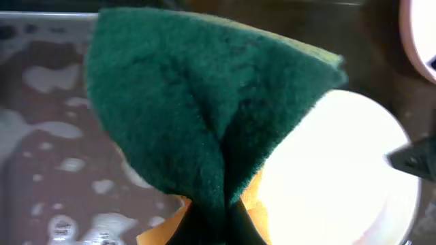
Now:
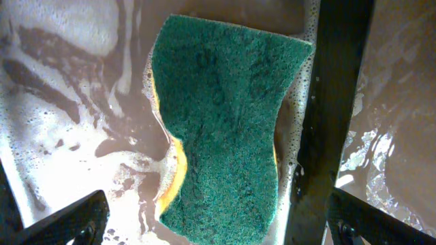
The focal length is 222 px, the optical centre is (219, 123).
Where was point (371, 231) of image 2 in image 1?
on the gripper
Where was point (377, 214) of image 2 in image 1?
on the gripper
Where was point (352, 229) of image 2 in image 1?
on the gripper
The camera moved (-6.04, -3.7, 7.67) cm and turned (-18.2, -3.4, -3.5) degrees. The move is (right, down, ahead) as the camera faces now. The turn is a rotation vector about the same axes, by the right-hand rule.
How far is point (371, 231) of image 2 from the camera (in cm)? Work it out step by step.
Same point in image 1: it moves with the camera, so can't triangulate
Estimated depth ≈ 6.7 cm
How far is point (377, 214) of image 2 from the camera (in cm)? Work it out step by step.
Same point in image 1: it moves with the camera, so can't triangulate
Estimated depth ≈ 7.1 cm
